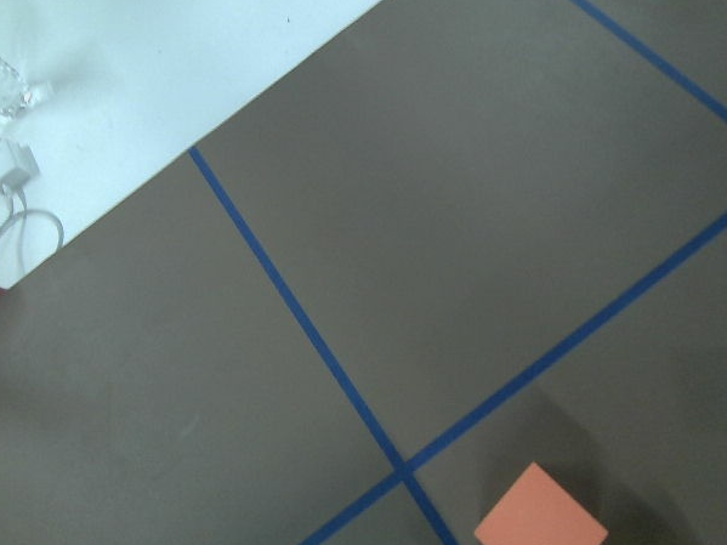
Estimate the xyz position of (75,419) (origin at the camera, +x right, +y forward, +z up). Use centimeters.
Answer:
(-27.6, 53.7, -14.1)

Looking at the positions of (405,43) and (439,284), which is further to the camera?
(405,43)

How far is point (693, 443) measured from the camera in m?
0.414

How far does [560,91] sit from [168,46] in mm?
553

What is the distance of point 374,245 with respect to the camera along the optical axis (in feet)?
1.721

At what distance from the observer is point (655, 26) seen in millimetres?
529

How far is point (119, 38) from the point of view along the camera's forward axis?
822mm

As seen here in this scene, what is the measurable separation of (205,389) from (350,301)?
0.155 metres

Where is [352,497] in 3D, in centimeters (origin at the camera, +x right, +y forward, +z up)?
(-0.9, 45.8, -18.2)

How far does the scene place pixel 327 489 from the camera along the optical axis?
464 millimetres

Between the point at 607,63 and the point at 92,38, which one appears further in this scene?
the point at 92,38

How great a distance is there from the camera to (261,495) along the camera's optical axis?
475 mm

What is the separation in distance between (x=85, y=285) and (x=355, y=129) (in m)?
0.323

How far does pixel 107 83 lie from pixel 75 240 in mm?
309

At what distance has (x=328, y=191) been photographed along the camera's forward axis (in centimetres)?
55.3

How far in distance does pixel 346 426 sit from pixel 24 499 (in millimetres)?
317

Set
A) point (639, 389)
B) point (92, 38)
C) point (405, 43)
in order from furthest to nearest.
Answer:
point (92, 38) > point (405, 43) > point (639, 389)

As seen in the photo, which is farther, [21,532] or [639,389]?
[21,532]

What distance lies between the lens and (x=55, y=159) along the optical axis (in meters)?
0.776

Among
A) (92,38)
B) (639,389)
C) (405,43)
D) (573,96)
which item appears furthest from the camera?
(92,38)

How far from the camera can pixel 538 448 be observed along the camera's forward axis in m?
0.437

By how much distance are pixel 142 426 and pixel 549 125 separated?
1.534 ft

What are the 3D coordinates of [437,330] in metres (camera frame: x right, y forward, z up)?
(0.064, 0.486, -0.050)
